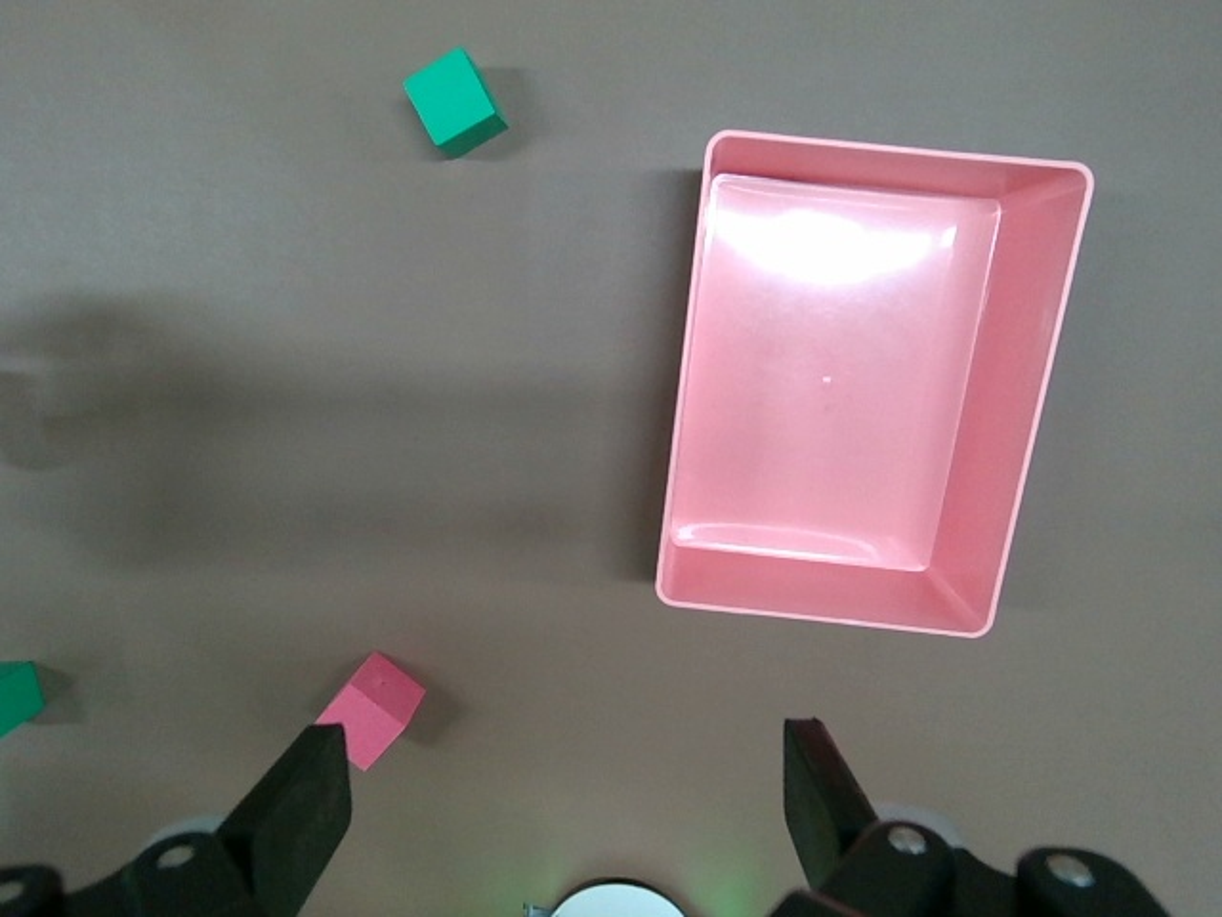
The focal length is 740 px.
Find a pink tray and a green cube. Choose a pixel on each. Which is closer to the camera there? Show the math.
Pink tray: pixel (881, 287), depth ≈ 56.9 cm
Green cube: pixel (455, 106), depth ≈ 51.0 cm
Comparison: 51.0 < 56.9
Answer: green cube
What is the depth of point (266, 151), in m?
0.57
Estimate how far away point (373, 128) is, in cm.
56.3
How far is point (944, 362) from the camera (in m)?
0.58
